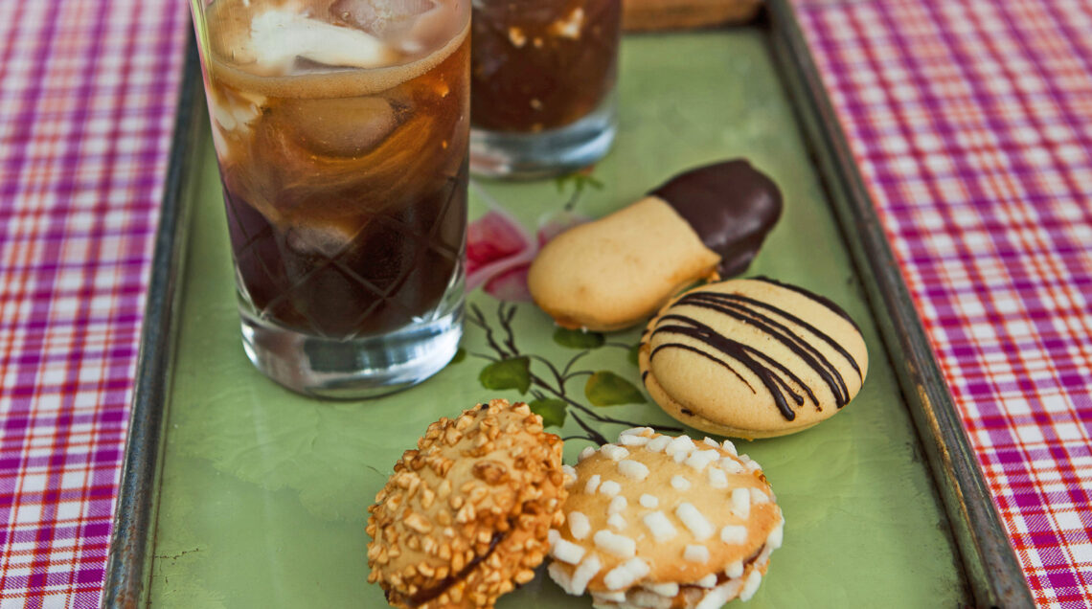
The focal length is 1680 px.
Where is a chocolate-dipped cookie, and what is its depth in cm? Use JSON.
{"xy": [654, 247], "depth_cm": 41.6}
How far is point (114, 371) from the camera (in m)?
0.44
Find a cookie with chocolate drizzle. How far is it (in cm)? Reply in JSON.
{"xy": [751, 358], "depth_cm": 38.3}
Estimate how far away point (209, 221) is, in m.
0.45
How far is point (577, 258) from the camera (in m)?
0.41
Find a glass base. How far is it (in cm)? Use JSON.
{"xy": [351, 356], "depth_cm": 39.9}
